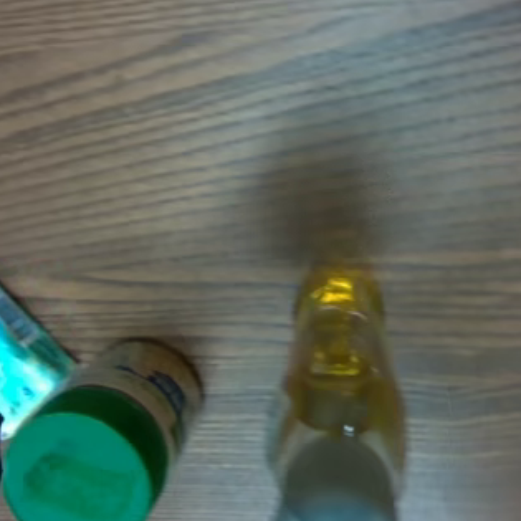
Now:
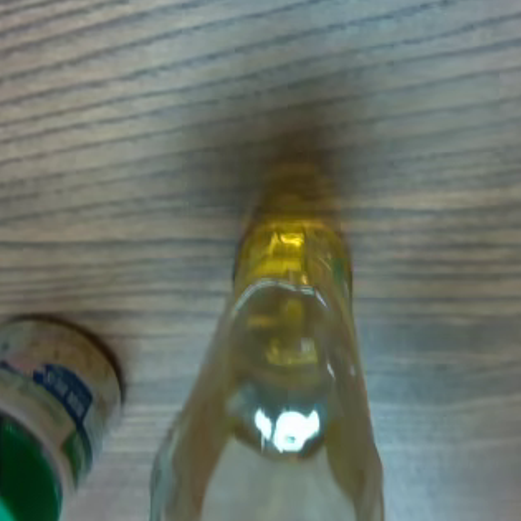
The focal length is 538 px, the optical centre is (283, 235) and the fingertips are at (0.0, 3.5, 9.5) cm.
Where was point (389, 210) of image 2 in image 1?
[410, 265]
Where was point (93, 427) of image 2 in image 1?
[185, 421]
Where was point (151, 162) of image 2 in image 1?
[235, 226]
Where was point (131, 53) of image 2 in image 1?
[227, 149]
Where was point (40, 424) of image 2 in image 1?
[156, 411]
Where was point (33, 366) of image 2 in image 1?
[147, 372]
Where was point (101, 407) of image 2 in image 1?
[190, 408]
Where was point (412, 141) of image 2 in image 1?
[427, 214]
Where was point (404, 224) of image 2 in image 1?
[422, 275]
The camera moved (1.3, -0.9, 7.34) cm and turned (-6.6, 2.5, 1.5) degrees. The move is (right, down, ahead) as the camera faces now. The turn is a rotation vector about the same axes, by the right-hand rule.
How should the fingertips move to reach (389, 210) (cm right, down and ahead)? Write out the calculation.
In image 1: (410, 265)
Lens distortion: small, but the point shifts too little to triangulate reliably
Depth by eye ≈ 20.4 cm
Right of the camera = (x - centre x) × depth / focal length = (389 - 283) × 20.4 / 538 = 4.0 cm
Down from the camera = (y - centre y) × depth / focal length = (210 - 235) × 20.4 / 538 = -0.9 cm
Offset = (right, down, depth) - fingertips = (4.0, -0.9, 20.4) - (0.0, 3.5, 9.5) = (4.0, -4.4, 10.9) cm
Between the fingers? no
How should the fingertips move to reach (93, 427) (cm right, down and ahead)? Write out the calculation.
In image 1: (185, 421)
Lens distortion: small
With the camera's turn undone = (185, 421) rotated by (6.6, -2.5, -1.5) degrees = (168, 358)
Shift in x = 168 - 93 = 75 px
Pixels from centre = 168 - 283 = -115 px
Depth = (focal length × move right - pixels from centre × move ahead) / shift = (538 × 1.3 - (-115) × 7.34) / 75 = (699.4 - (-844.1)) / 75 = 1543.5 / 75 = 20.6 cm
Right of the camera = (x - centre x) × depth / focal length = (93 - 283) × 20.6 / 538 = -7.3 cm
Down from the camera = (y - centre y) × depth / focal length = (427 - 235) × 20.6 / 538 = 7.4 cm
Offset = (right, down, depth) - fingertips = (-7.3, 7.4, 20.6) - (0.0, 3.5, 9.5) = (-7.3, 3.9, 11.1) cm
Between the fingers? no
